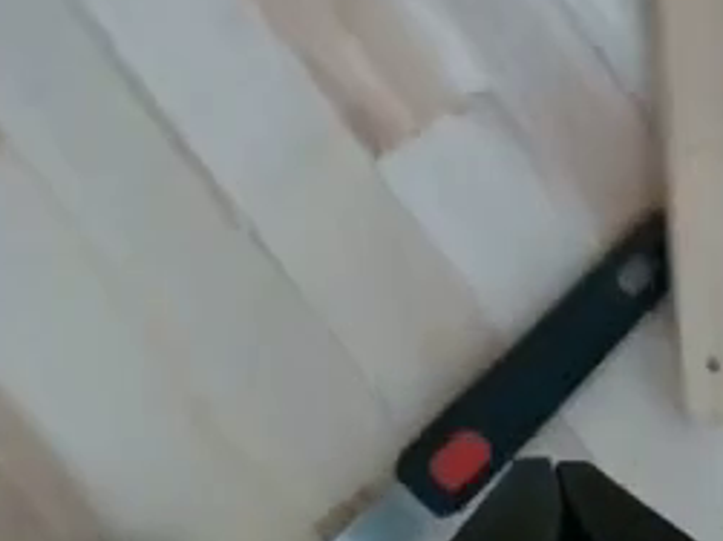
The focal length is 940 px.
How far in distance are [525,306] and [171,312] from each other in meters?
0.113

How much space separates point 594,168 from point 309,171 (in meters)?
0.091

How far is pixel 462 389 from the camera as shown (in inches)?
11.85

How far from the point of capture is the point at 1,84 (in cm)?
30.7

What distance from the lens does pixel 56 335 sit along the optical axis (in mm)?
308

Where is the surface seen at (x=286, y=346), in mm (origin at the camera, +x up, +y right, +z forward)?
(-25, -23, 304)

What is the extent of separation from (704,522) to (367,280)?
0.451ft

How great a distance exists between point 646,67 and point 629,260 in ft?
0.208

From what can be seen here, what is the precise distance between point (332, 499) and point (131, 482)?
0.212ft

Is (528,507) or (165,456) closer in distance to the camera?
(528,507)

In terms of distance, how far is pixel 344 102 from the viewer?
0.302 m

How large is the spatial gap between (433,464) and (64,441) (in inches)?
4.67

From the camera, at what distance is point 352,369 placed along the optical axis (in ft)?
0.994

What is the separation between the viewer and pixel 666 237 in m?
0.288

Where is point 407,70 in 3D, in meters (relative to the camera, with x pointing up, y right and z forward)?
(0.063, 0.016, 0.301)

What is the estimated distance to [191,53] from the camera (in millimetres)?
304

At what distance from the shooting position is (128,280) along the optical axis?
1.005 feet

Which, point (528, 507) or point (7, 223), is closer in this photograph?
point (528, 507)

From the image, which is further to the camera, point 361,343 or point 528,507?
point 361,343

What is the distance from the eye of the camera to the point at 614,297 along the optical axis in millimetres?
286

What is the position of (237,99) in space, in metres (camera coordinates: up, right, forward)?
(0.053, -0.037, 0.304)
